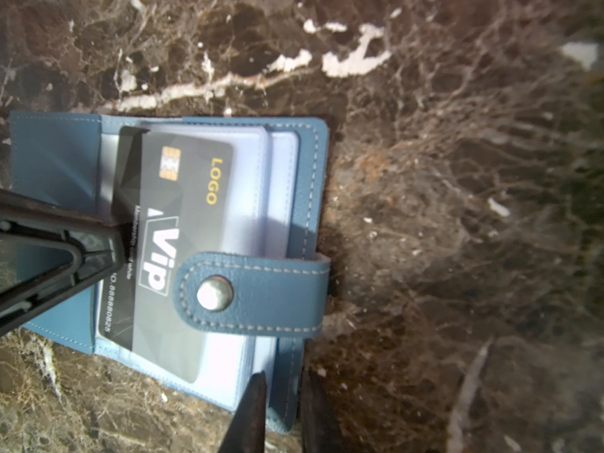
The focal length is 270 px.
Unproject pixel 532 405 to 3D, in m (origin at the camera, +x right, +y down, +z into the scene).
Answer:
(0.064, 0.047, 0.079)

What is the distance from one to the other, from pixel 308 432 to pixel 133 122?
0.398ft

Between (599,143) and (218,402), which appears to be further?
(218,402)

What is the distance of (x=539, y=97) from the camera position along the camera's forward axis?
0.078m

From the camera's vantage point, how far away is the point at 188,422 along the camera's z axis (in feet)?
0.363

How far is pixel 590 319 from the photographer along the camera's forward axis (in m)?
0.075

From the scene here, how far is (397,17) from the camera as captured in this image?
0.087 meters

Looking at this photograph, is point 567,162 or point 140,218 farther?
point 140,218

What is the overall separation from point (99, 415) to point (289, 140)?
15.7cm

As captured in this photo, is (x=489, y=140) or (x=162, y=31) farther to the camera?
(x=162, y=31)

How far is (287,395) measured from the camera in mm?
93

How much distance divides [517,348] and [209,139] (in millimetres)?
112

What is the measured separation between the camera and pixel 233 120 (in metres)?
0.096

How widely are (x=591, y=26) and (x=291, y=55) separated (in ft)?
0.263

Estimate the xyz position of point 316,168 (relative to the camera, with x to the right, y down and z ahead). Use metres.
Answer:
(0.004, -0.017, 0.088)

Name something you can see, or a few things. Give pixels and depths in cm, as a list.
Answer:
- slate-blue card holder (54,159): 11.8 cm
- black VIP credit card (187,217): 9.5 cm

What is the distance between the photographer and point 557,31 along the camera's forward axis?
0.077m

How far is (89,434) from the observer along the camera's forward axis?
0.128 m
